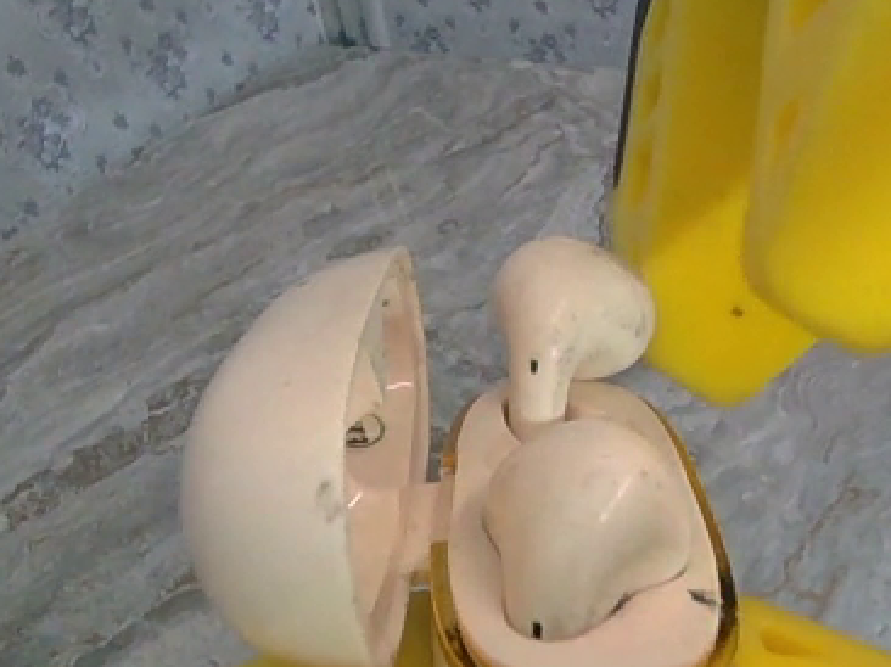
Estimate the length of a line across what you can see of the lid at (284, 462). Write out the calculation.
Real size ~ 1.9 cm
Endpoints: (183, 462), (427, 462)
Apparent size = 427 - 183 = 244 px
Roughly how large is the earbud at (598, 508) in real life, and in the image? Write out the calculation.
Real size ~ 1.5 cm
Endpoints: (502, 568), (670, 465)
Apparent size = sqrt((670 - 502)**2 + (568 - 465)**2) = 197 px
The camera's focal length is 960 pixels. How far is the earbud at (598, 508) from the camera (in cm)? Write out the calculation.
Depth = focal length * real size / apparent size = 960 * 1.5 / 197 = 7.3 cm
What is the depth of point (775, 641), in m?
0.082
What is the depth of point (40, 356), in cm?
47.3
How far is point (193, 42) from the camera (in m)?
0.725
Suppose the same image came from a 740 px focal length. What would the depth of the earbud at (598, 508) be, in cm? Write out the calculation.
Depth = focal length * real size / apparent size = 740 * 1.5 / 197 = 5.6 cm
